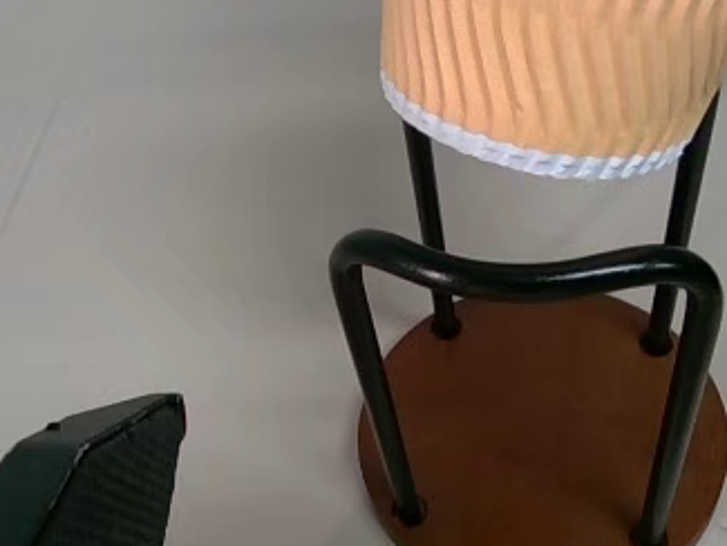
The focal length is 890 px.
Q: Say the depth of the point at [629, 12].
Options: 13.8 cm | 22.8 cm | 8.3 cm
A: 13.8 cm
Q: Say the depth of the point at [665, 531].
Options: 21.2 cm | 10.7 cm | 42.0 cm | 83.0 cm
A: 21.2 cm
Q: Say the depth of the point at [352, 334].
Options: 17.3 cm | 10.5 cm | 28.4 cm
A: 17.3 cm
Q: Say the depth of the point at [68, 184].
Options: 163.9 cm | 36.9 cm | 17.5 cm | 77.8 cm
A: 36.9 cm
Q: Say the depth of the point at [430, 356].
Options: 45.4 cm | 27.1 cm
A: 27.1 cm
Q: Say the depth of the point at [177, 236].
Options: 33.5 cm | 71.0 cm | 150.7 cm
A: 33.5 cm
